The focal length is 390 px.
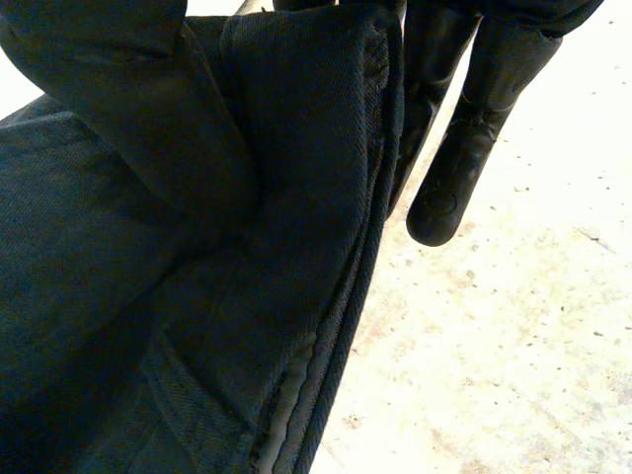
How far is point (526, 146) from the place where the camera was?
2.191 feet

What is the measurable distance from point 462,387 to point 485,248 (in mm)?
235

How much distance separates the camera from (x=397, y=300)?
0.696m

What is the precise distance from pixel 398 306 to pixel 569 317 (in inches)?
10.44

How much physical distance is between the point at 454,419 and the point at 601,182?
0.453 metres

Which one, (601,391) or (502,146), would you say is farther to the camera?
(502,146)

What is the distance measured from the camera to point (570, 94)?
2.159 ft

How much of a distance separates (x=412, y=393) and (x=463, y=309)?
16.8 centimetres

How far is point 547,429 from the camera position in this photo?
0.589 m

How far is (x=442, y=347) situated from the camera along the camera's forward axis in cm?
65.8

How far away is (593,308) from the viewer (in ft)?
1.955

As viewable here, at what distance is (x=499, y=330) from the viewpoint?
63.4cm

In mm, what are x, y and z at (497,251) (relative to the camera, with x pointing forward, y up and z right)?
(655, -30, 312)

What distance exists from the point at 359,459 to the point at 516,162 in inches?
22.96

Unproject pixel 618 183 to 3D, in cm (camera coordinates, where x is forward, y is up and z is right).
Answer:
(61.3, 8.1, 48.8)

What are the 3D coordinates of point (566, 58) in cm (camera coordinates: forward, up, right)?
(67.0, 30.5, 44.1)

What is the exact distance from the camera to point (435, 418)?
0.643 metres

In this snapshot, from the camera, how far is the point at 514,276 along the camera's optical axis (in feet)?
2.101

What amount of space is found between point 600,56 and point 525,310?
0.448m
